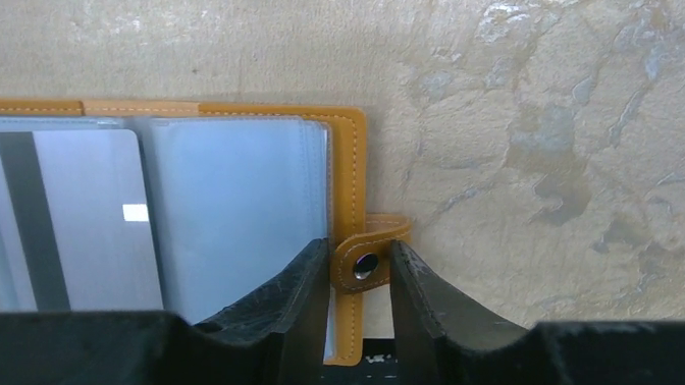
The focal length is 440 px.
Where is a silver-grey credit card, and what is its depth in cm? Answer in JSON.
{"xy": [64, 175], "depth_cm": 15.3}
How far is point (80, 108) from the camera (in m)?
0.158
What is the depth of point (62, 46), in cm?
15.3
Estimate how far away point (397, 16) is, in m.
0.151
